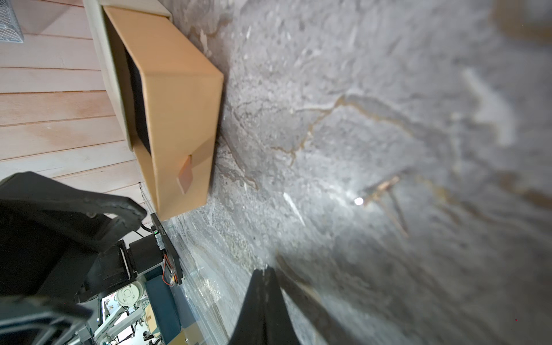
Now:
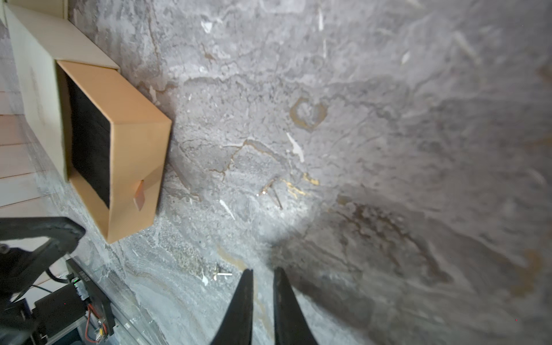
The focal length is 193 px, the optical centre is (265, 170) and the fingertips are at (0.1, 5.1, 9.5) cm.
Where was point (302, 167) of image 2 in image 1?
[501, 159]
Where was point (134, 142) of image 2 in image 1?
[174, 103]
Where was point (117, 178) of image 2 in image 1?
[157, 151]
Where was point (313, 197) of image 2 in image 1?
[522, 234]
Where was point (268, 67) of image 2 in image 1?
out of view
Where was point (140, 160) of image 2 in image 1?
[184, 129]
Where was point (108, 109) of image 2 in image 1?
[141, 58]
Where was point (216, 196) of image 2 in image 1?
[279, 187]
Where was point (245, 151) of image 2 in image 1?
[337, 117]
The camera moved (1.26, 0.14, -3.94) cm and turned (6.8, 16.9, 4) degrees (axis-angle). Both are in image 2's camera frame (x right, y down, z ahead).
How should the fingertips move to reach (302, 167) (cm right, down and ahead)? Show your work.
In image 1: (501, 159)
Lens distortion: small
With the camera's turn undone = (501, 159) rotated by (-6.8, -16.9, -4) degrees = (394, 171)
Shift in x = 394 - 302 = 92 px
Pixels from centre = 394 - 265 = 129 px
Depth = (focal length * move right - pixels from centre * move ahead) / shift = (193 * 1.26 - 129 * (-3.94)) / 92 = (243.18 - (-508.26)) / 92 = 751.44 / 92 = 8.2 cm
Right of the camera = (x - centre x) * depth / focal length = (302 - 265) * 8.2 / 193 = 1.6 cm
Down from the camera = (y - centre y) * depth / focal length = (167 - 170) * 8.2 / 193 = -0.1 cm
From the fingertips = (right, down, depth) - fingertips = (1.6, -0.1, 8.2) - (0.1, 5.1, 9.5) = (1.5, -5.2, -1.3) cm
Between the fingers? no
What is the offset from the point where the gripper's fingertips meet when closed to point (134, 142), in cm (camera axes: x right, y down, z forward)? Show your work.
In image 1: (174, 103)
Lens distortion: small
With the camera's turn undone = (174, 103) rotated by (-6.8, -16.9, -4) degrees = (91, 126)
Shift in x = 91 - 134 = -43 px
Pixels from centre = 91 - 265 = -174 px
Depth = (focal length * move right - pixels from centre * move ahead) / shift = (193 * 1.26 - (-174) * (-3.94)) / (-43) = (243.18 - 685.56) / (-43) = -442.38 / (-43) = 10.3 cm
Right of the camera = (x - centre x) * depth / focal length = (134 - 265) * 10.3 / 193 = -7.0 cm
Down from the camera = (y - centre y) * depth / focal length = (142 - 170) * 10.3 / 193 = -1.5 cm
From the fingertips = (right, down, depth) - fingertips = (-7.0, -1.5, 10.3) - (0.1, 5.1, 9.5) = (-7.1, -6.6, 0.8) cm
Between the fingers? no
